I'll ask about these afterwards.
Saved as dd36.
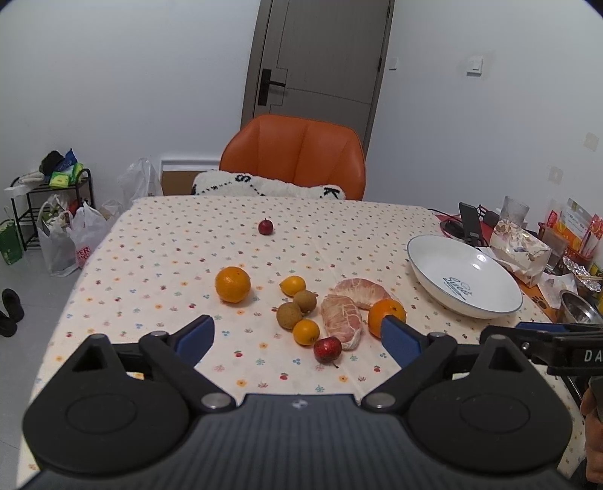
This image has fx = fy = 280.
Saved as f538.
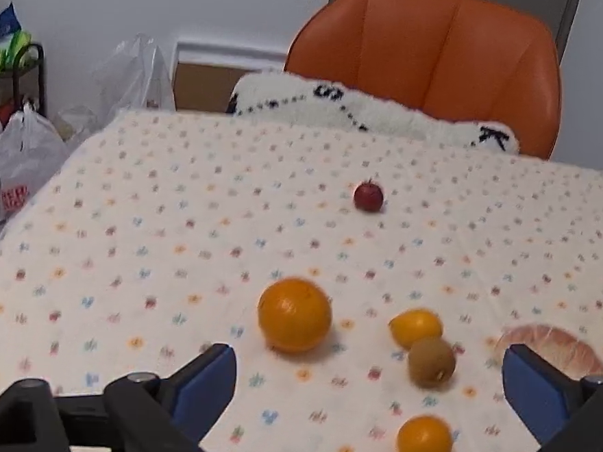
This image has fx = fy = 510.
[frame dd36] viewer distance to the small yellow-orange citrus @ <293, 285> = 311 mm
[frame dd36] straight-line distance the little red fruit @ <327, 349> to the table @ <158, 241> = 287 mm
